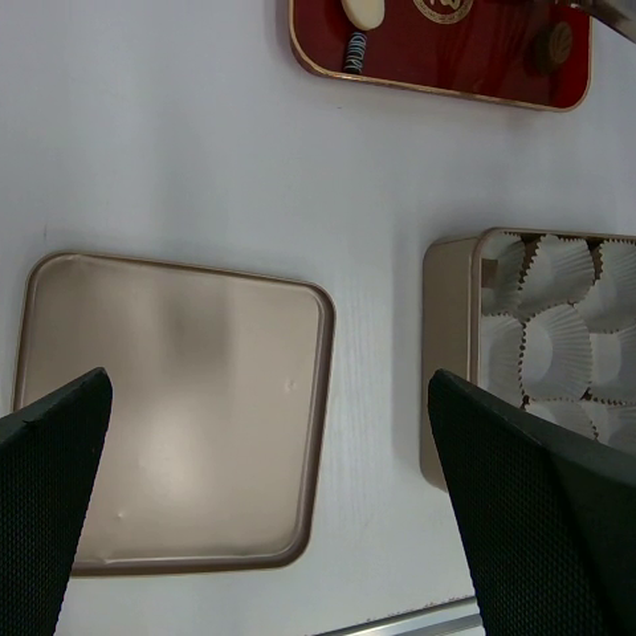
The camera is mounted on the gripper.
(1) Which way must the camera pan, right or left, for the smooth tan lid to arrive at the middle of the frame?
Solution: left
(2) In normalised coordinates running from -1 at the right edge to +1 at the left edge, is the smooth tan lid's horizontal coordinate positive or negative?
Solution: positive
